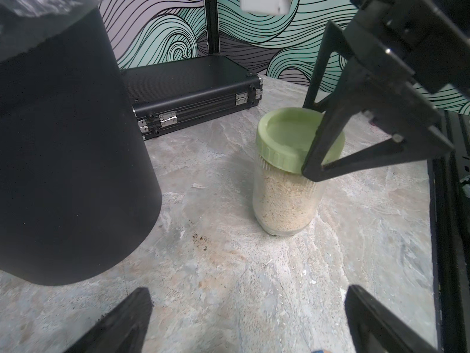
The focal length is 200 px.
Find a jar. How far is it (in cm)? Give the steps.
Position in the image: (287, 195)
Edge pixels: (286, 235), (294, 107)
Size in the image = sqrt((294 - 286)^2 + (235 - 107)^2) = 128 px
Real size: about 13.6 cm
Distance = focal length * real size / size in the image = 200 * 13.6 / 128 = 21.2 cm
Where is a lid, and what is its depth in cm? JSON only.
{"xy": [287, 128], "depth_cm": 20.2}
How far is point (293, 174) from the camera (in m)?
0.17
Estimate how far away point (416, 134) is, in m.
0.11
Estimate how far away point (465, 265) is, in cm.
24.2
